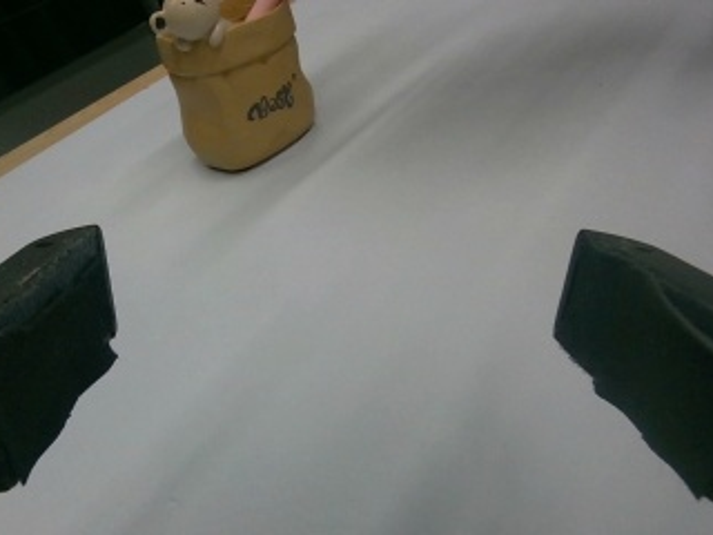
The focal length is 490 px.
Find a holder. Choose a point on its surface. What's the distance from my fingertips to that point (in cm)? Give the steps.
Where the fingertips would meet: pixel (344, 276), depth ≈ 11.2 cm
Holder: pixel (243, 94), depth ≈ 26.3 cm
Forward = object depth − fingertip depth = 26.3 − 11.2 = 15.1 cm
Right of the fingertips ≈ -4.1 cm
Down from the fingertips ≈ -9.6 cm
Distance = √(forward² + right² + down²) = √(15.1² + (-4.1)² + (-9.6)²) = 18.4 cm
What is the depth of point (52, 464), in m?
0.176
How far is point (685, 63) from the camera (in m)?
0.270
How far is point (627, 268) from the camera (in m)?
0.074
